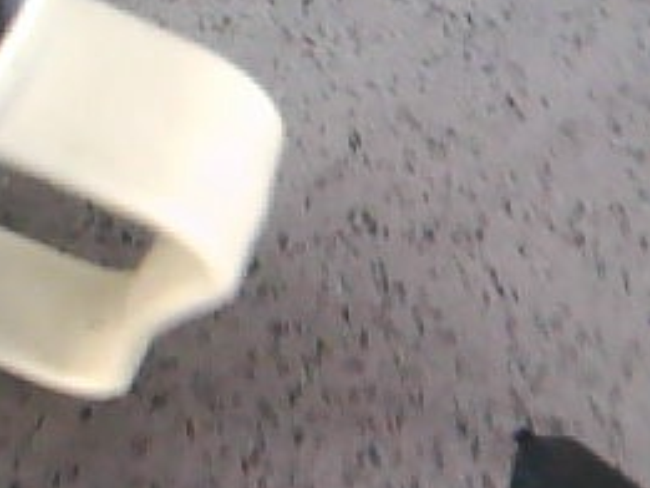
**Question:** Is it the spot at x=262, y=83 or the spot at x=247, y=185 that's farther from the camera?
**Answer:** The spot at x=262, y=83

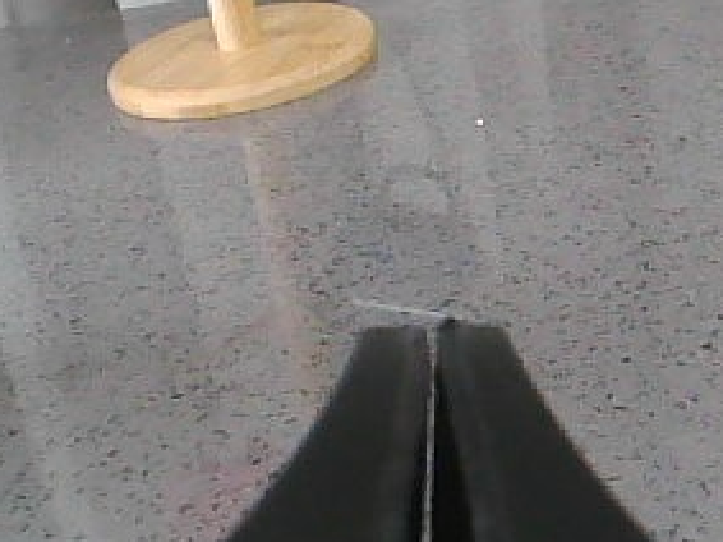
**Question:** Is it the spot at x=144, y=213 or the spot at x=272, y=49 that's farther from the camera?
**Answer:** The spot at x=272, y=49

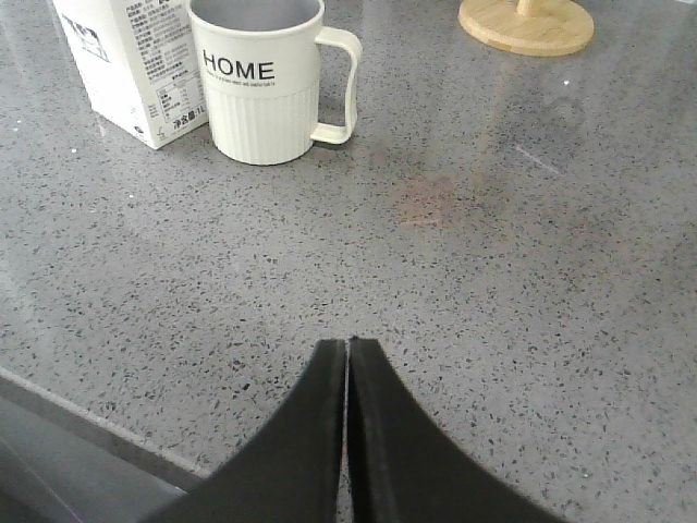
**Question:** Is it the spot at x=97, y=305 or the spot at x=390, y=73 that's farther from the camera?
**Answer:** The spot at x=390, y=73

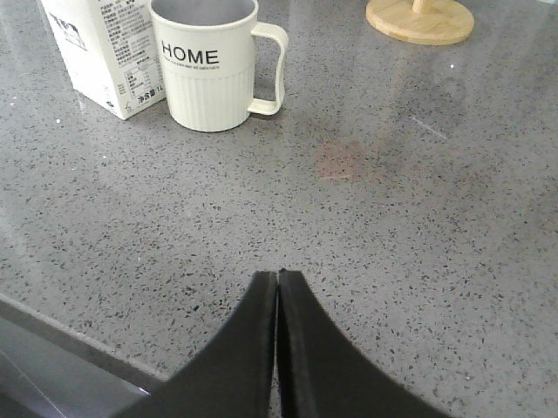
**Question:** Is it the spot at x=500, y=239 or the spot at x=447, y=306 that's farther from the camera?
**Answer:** The spot at x=500, y=239

